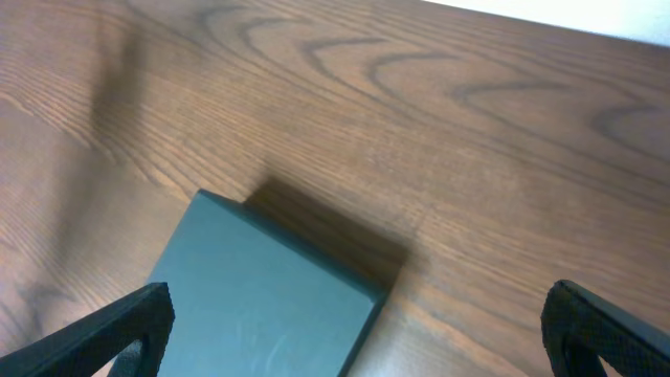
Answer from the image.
I want to know how far the surface at (x=255, y=164) is from the surface at (x=211, y=116).
1: 5.1 centimetres
2: 10.4 centimetres
Answer: 2
The surface at (x=128, y=91) is how far from the camera?
1: 34.2 centimetres
2: 52.0 centimetres
3: 22.5 centimetres
4: 79.1 centimetres
Answer: 2
How far does the camera sit from the surface at (x=600, y=309)?
1: 3.3 centimetres
2: 1.5 centimetres
3: 7.2 centimetres
4: 15.7 centimetres
Answer: 3
Determine whether the surface at (x=422, y=359) is positioned farther from the camera than the surface at (x=255, y=164).
1: No
2: Yes
Answer: 1
I wonder if the surface at (x=548, y=19) is further away from the camera than the surface at (x=211, y=116).
1: No
2: Yes
Answer: 1
